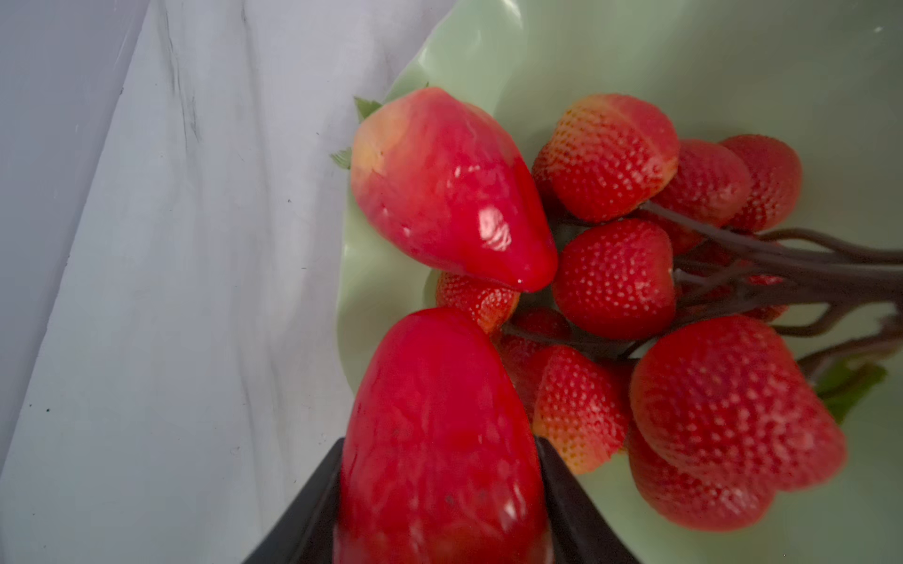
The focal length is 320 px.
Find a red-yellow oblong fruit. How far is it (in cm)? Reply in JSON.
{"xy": [443, 189], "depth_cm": 8.9}
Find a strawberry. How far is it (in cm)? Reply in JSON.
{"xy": [613, 286], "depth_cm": 9.7}
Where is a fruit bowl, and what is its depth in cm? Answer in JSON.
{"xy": [788, 71], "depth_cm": 11.7}
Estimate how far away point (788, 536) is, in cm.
10.1
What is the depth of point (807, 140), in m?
0.125
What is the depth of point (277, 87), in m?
0.200
